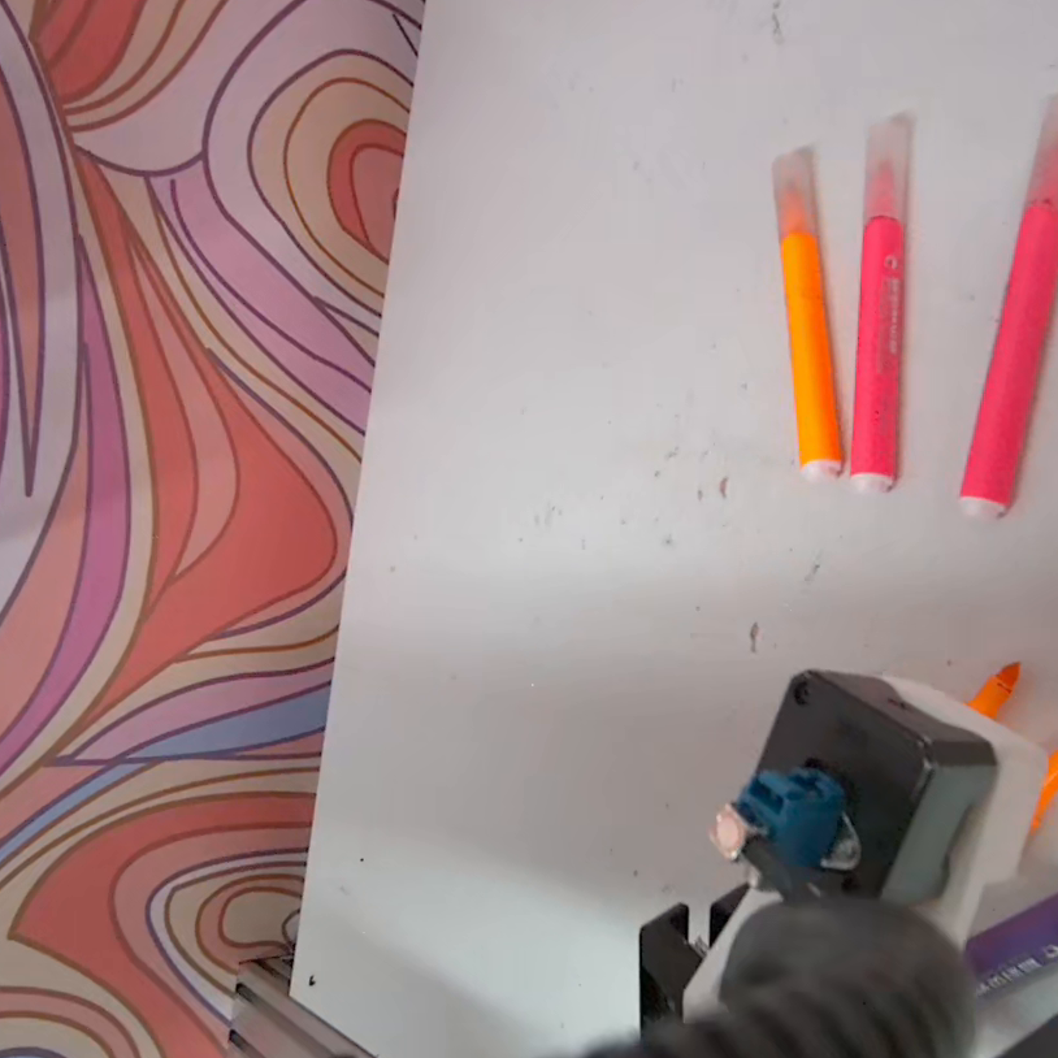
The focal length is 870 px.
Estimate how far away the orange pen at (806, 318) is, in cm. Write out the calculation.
Actual span: about 14.3 cm
Edges: (790, 153), (823, 479)
Span in the image = sqrt((823 - 790)^2 + (479 - 153)^2) = 328 px
Distance = focal length * actual span / span in the image = 870 * 14.3 / 328 = 37.9 cm
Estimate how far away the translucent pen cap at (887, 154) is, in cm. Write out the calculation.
Actual span: about 4.0 cm
Edges: (885, 215), (889, 117)
Span in the image = sqrt((889 - 885)^2 + (215 - 117)^2) = 98 px
Distance = focal length * actual span / span in the image = 870 * 4.0 / 98 = 35.5 cm
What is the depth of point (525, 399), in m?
0.484
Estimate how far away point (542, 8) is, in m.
0.526
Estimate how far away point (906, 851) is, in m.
0.146
